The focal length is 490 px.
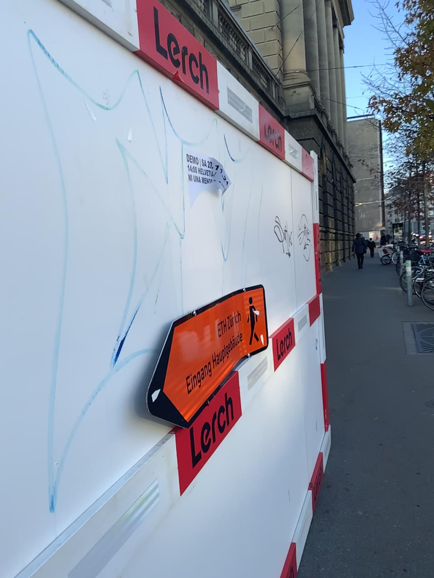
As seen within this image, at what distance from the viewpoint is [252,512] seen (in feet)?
5.54

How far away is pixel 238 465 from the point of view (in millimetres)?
1562

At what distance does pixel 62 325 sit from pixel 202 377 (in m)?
0.57

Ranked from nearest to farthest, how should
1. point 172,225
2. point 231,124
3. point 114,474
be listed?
point 114,474 → point 172,225 → point 231,124

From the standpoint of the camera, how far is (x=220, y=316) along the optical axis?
1.44 m

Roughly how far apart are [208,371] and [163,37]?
83 cm

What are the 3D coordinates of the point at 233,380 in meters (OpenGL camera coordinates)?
(0.05, -0.29, -1.53)

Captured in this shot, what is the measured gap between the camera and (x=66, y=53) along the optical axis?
0.80 metres

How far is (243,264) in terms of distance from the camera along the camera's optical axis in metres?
1.72

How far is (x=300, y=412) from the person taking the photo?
102 inches

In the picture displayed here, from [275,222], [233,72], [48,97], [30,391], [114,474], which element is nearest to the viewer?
[30,391]

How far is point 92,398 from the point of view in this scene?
84 cm

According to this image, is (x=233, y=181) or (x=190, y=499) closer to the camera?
(x=190, y=499)

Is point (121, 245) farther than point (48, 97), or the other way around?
point (121, 245)

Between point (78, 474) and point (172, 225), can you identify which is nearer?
point (78, 474)

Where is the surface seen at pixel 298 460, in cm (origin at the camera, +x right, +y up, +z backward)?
(41, -87, -248)

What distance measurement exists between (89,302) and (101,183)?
0.22 meters

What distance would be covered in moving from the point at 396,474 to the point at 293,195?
1.89 meters

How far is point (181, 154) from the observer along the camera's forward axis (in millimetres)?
1234

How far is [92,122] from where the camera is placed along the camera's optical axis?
2.83 feet

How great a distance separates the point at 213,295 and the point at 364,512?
6.32 ft

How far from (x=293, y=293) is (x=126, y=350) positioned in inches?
67.6

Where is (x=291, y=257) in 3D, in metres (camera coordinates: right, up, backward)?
(0.39, 0.17, -2.54)
